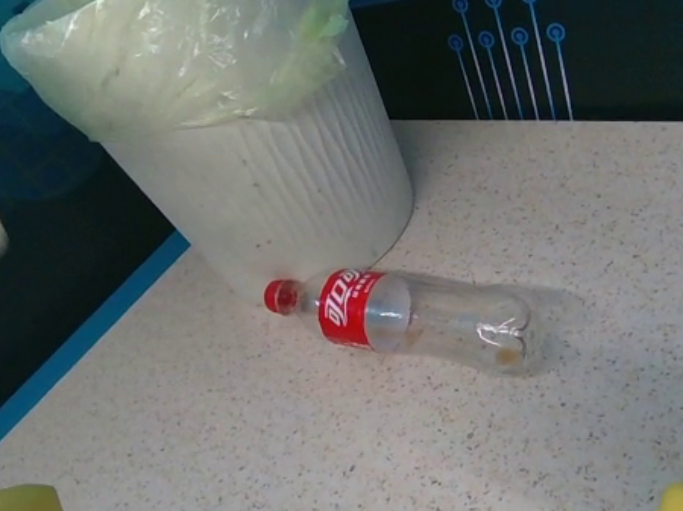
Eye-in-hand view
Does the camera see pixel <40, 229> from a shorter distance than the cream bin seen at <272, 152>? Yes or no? No
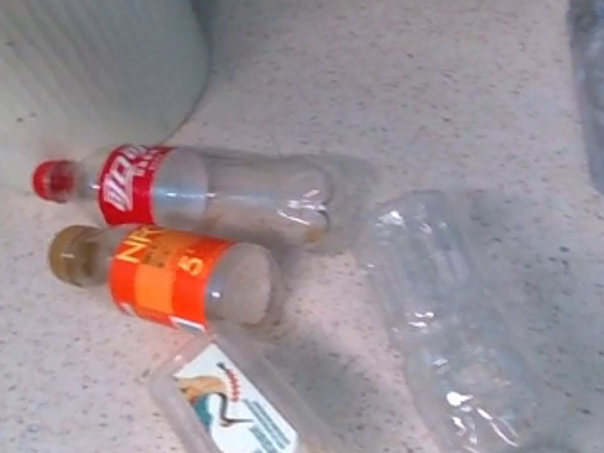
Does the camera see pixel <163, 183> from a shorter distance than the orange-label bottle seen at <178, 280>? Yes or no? No
